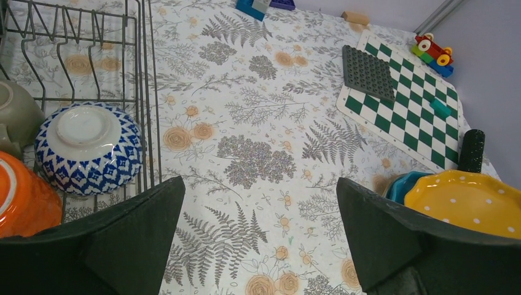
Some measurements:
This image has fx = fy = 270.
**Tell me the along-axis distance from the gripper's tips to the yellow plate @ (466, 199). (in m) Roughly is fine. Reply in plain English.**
Depth-wise, along the approach, the yellow plate @ (466, 199) lies in front of the fingers by 0.13 metres.

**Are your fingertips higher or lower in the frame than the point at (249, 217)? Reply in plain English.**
The fingertips are higher in the frame.

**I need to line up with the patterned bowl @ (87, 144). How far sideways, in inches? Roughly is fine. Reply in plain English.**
The horizontal offset in the image from the tool tip to the patterned bowl @ (87, 144) is 7 inches to the left.

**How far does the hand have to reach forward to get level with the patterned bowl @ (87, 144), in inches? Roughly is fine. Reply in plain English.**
In the gripper's forward direction, the gap from the tips to the patterned bowl @ (87, 144) measures 4 inches.

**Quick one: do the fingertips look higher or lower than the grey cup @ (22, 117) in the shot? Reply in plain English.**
In the shot, the fingertips appear lower than the grey cup @ (22, 117).

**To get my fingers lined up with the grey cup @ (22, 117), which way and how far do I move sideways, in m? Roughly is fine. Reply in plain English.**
In the left-right direction, the grey cup @ (22, 117) is displaced from the claw by 0.25 metres to the left.

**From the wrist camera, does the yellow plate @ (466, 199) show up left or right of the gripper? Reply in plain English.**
Compared with the jaws, the yellow plate @ (466, 199) is off to the right.

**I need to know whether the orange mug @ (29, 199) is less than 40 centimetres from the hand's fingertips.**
yes

